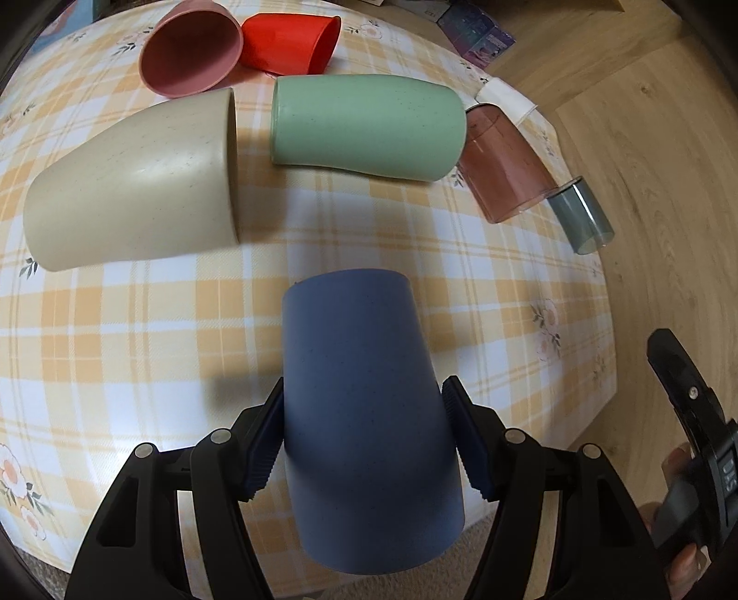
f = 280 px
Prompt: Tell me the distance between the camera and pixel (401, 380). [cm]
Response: 8.8 centimetres.

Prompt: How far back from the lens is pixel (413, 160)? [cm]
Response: 14.8 centimetres.

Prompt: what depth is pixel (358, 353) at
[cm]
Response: 8.9 centimetres.

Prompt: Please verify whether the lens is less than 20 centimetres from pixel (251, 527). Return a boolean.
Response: True

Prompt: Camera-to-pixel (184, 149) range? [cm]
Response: 6.6 centimetres.

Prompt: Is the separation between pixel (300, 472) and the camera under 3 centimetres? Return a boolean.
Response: False

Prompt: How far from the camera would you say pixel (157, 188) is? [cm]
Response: 6.8 centimetres.

